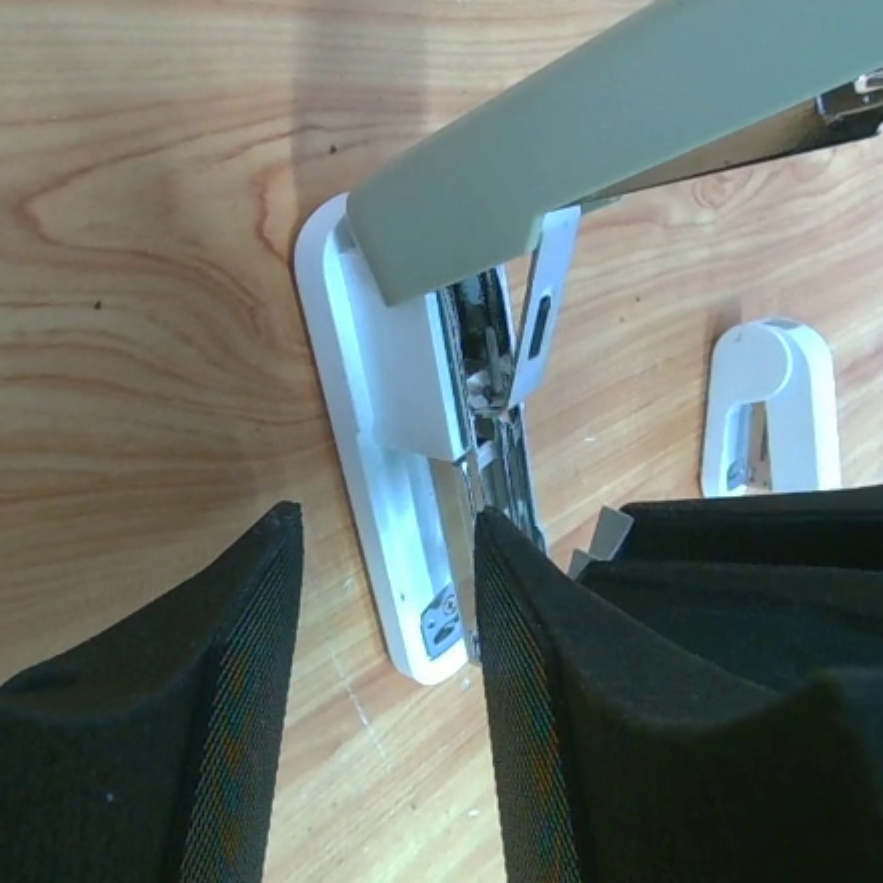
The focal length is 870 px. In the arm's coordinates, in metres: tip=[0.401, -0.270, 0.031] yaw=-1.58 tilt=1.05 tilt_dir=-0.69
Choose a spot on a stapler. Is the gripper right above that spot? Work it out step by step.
Stapler: pixel (841, 33)
Where the gripper would land: (305, 498)
Gap right in the picture ≈ -0.017 m (measured parallel to the ground, though from here the point appears right of the landing spot)
Gap up in the picture ≈ 0.064 m
Picture right, in the arm's axes = (cos(yaw), sin(yaw)) = (cos(-1.58), sin(-1.58)) = (-0.009, -1.000)
Picture up, in the arm's axes = (-sin(yaw), cos(yaw)) = (1.000, -0.009)
Move = gap right · picture right + gap up · picture up = -0.017 · (-0.009, -1.000) + 0.064 · (1.000, -0.009) = (0.064, 0.016) m
Goal = tip + move = (0.401, -0.270) + (0.064, 0.016) = (0.465, -0.254) m
Distance to move = √(0.064² + 0.016²) = 0.066 m
Lined up (within 0.02 m)? 0.066 ≥ 0.02, so no
